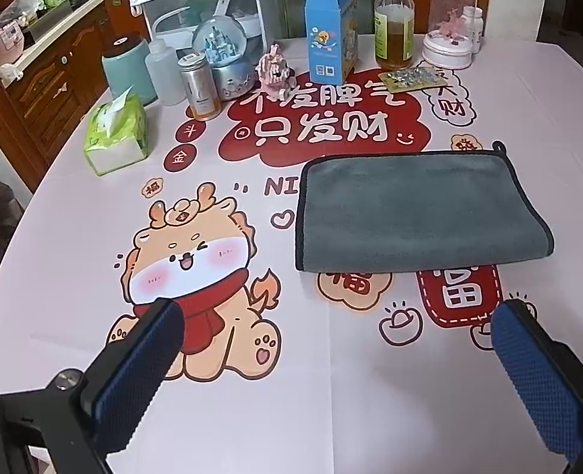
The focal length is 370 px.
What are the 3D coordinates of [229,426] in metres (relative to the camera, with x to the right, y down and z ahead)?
(-0.064, 0.185, 0.321)

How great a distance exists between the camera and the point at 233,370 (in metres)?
0.35

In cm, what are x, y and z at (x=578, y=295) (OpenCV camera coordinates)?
(32.6, 7.8, 32.6)

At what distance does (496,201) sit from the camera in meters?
0.41

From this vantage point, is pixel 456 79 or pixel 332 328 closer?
pixel 332 328

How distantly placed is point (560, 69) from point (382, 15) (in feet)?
1.46

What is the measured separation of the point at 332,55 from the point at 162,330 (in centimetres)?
58.6

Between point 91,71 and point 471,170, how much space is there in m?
1.90

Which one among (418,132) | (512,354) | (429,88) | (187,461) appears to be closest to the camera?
(512,354)

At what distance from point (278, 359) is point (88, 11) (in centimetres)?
201.1

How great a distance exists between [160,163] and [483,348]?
0.52 meters

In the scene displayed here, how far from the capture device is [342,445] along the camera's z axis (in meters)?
0.30

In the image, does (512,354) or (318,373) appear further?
(318,373)

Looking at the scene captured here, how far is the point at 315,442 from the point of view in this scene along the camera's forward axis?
0.30 meters

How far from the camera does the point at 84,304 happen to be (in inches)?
16.64

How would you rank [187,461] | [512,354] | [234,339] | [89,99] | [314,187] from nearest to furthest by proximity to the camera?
[512,354] → [187,461] → [234,339] → [314,187] → [89,99]

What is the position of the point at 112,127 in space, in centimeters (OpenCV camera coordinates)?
(-29.5, -16.8, 52.7)

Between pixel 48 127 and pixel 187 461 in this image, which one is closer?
pixel 187 461

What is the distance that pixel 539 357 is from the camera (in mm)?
76

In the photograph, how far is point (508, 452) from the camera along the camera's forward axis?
0.841ft

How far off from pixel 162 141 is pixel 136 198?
0.13m

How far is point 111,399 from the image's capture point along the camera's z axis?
74 mm

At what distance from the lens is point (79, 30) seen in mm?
1434
